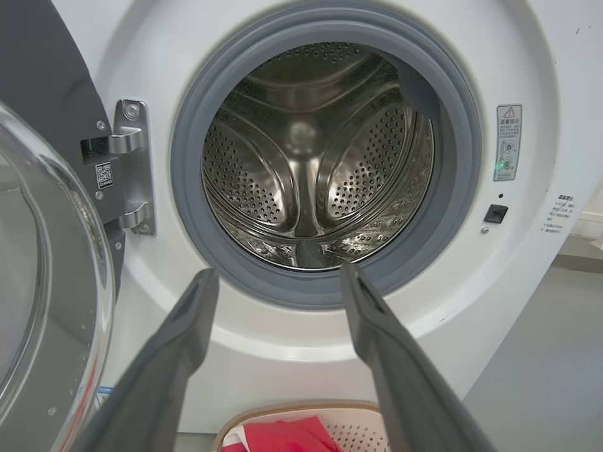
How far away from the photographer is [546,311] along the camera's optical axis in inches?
40.79

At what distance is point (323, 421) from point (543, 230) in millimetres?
395

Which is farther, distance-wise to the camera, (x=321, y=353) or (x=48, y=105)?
(x=321, y=353)

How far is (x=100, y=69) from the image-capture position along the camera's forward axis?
0.811 feet

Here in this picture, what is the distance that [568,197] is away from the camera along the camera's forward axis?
0.342m

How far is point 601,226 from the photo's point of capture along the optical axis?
1.203 meters

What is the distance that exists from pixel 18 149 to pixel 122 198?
0.167m

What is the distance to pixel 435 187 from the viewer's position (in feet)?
1.287

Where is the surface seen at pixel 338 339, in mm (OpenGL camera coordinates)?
(51, -159, -435)

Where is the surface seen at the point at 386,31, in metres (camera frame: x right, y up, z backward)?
(0.075, 0.171, -0.263)

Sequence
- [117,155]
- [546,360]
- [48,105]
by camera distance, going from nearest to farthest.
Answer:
1. [48,105]
2. [117,155]
3. [546,360]

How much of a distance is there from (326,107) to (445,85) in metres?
0.338

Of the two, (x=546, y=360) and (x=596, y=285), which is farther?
(x=596, y=285)

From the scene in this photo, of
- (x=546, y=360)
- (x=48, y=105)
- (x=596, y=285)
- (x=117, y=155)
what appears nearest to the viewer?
(x=48, y=105)

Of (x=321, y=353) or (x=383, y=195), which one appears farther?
(x=383, y=195)

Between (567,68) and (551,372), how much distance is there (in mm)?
839

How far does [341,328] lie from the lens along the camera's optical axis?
1.409 ft

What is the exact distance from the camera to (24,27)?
151mm

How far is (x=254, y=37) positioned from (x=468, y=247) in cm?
33.6

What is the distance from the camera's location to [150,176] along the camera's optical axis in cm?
30.2

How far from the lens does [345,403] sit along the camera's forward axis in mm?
465

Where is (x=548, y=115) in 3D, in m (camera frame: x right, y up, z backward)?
(0.248, 0.111, -0.306)

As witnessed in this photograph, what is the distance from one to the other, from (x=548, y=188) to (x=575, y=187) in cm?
3.3
